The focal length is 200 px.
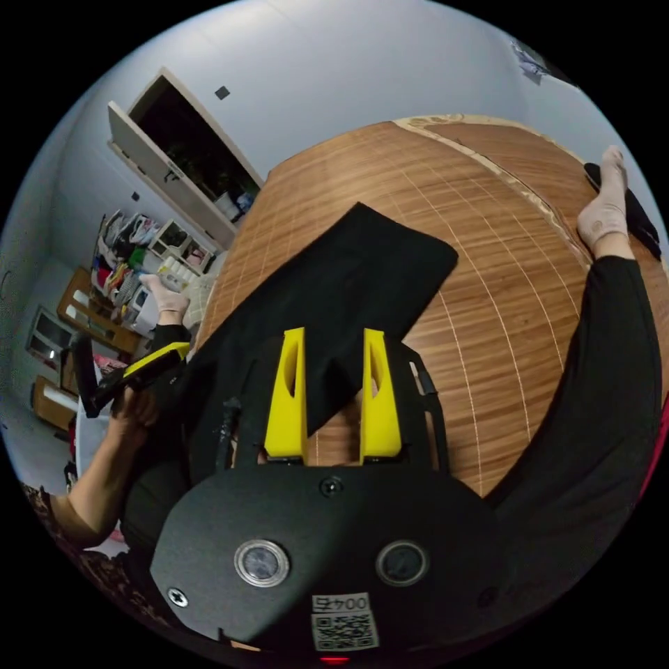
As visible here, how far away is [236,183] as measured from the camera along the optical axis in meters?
2.645

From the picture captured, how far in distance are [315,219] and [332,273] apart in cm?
24.7

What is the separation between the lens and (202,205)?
1336 millimetres

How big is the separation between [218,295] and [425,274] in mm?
542

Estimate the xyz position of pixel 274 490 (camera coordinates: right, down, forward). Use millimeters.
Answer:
(-18, 42, 44)

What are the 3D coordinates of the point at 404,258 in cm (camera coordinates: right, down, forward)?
(11.2, -13.3, 29.5)

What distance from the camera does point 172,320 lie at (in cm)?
61.6

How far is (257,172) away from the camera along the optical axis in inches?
59.01

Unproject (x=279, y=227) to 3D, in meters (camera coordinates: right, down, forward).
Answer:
(-0.178, -0.347, 0.533)

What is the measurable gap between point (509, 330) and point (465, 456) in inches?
6.69

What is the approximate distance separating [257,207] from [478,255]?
0.884m

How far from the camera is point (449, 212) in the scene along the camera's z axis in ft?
1.007

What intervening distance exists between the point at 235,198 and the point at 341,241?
3809 millimetres

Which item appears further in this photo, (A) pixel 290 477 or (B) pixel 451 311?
(B) pixel 451 311

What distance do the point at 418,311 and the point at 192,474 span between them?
0.551 metres

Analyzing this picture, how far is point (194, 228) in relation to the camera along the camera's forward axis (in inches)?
78.11

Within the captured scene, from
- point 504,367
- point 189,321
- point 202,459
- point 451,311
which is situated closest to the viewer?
point 504,367

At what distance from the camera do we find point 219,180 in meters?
2.414

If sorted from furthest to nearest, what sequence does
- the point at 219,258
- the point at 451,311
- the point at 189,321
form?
the point at 219,258, the point at 189,321, the point at 451,311

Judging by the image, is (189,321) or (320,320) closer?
(320,320)

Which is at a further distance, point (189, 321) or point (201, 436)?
point (189, 321)

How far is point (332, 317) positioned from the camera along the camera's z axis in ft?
1.000

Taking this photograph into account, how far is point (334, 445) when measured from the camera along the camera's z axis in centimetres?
23.4
